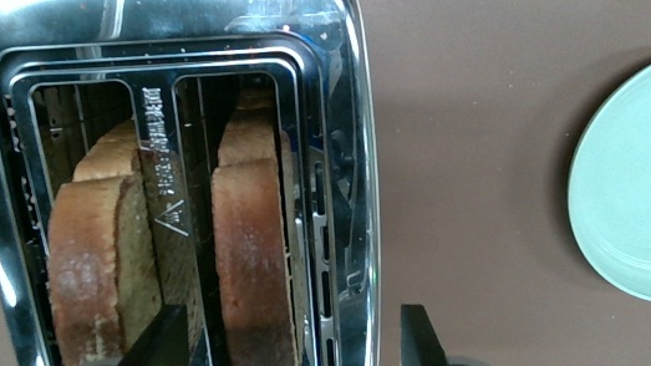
If the gripper were to line up with the toaster, would it shift left or right? -> left
State the distance between the gripper fingertips and the mint-green plate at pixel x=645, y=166. (in cm) Roughly is fine. Digits only. -> 32
As viewed from the wrist camera, by how much is the toaster above or below the gripper's line? (in cm) Roughly is fine. Digits only. Count up as positive. -> 10
